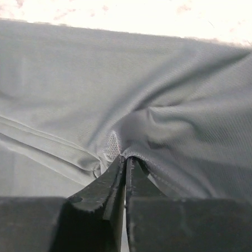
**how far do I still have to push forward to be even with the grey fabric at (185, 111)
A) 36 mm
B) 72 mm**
A

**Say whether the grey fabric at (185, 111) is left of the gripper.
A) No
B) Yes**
A

